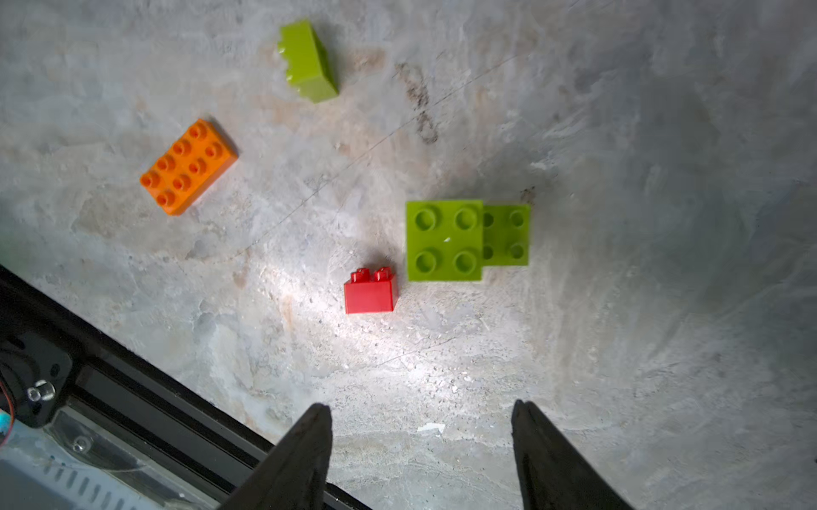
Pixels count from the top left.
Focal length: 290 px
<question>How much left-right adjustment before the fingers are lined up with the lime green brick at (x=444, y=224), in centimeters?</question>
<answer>About 1.3 centimetres right.</answer>
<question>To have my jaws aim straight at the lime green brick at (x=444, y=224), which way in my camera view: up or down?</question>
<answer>That's a move up.</answer>
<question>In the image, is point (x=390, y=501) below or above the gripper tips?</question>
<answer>In the image, point (x=390, y=501) is below the gripper tips.</answer>
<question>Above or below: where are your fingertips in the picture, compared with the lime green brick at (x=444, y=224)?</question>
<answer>In the picture, the fingertips are below the lime green brick at (x=444, y=224).</answer>
